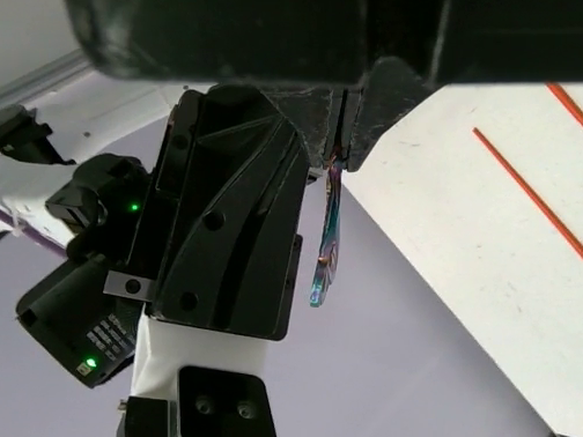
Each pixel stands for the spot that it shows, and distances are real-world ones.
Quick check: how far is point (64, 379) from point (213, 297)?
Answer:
57 cm
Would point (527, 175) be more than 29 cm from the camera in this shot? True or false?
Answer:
True
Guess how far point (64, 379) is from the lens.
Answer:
64 cm
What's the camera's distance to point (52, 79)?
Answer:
70 cm
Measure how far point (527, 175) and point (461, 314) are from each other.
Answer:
36 cm
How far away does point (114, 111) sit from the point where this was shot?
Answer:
50 cm
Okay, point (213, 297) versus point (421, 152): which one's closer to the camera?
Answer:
Point (213, 297)
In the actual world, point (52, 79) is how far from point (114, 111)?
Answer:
28 cm
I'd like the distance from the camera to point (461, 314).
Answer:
74 cm
